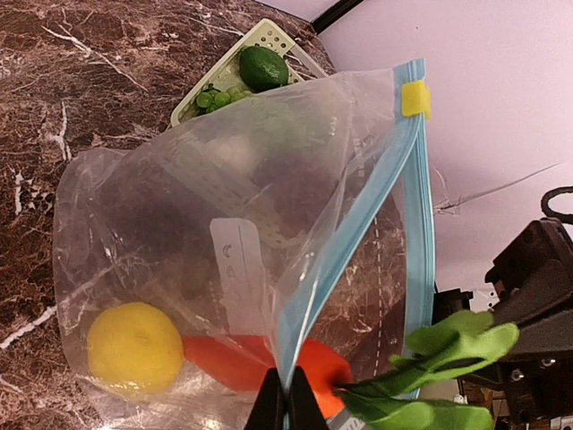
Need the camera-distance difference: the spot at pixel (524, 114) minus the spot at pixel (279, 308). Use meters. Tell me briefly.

The spot at pixel (524, 114) is farther by 0.405 meters.

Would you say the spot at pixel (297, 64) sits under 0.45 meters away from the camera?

no

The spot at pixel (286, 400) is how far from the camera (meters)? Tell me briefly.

0.074 meters, roughly.

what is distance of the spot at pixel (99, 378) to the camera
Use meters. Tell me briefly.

I'd say 0.188 meters.

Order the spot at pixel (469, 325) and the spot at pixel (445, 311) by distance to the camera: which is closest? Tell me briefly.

Looks like the spot at pixel (469, 325).

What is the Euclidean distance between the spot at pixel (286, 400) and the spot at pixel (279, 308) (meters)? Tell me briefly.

Roughly 0.027 meters in a straight line.

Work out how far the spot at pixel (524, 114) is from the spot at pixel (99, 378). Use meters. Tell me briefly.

About 0.811 meters, straight-line.

